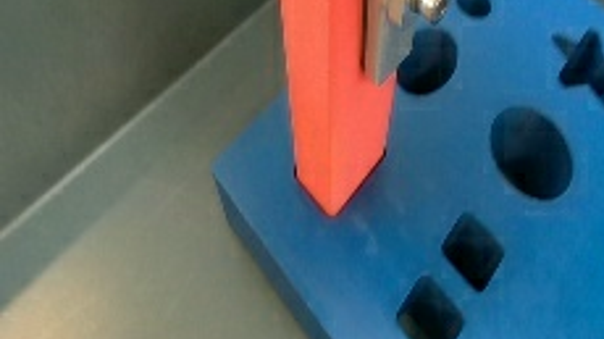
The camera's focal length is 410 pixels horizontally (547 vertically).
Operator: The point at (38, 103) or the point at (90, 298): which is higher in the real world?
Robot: The point at (38, 103)
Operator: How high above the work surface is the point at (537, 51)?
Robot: 4.9 cm
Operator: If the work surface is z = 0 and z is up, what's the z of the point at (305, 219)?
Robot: 4.9 cm
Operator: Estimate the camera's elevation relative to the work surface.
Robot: 22.6 cm
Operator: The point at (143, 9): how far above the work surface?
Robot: 4.5 cm
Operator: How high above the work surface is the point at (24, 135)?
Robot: 3.1 cm
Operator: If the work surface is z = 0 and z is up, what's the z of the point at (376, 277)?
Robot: 4.9 cm
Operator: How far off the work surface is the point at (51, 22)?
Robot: 6.4 cm
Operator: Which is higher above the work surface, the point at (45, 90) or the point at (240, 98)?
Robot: The point at (45, 90)
